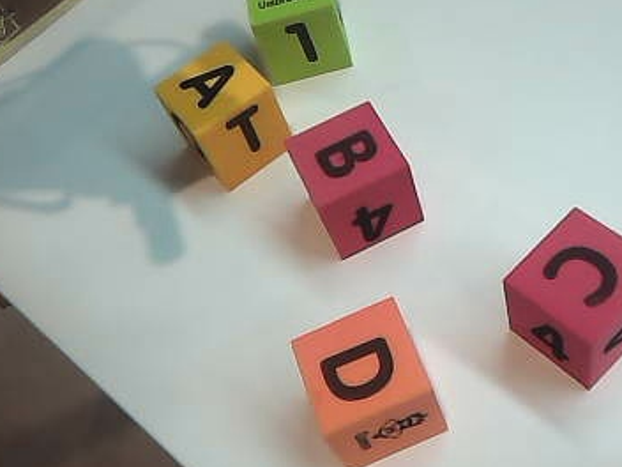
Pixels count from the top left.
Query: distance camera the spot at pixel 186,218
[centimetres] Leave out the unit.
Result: 49
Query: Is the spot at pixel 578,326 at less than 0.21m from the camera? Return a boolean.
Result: False
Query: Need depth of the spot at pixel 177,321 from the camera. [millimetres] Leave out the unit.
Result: 447
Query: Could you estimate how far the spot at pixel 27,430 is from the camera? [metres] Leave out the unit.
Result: 1.36
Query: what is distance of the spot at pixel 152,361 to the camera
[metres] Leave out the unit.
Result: 0.44
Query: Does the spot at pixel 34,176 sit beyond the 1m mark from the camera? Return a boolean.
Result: False
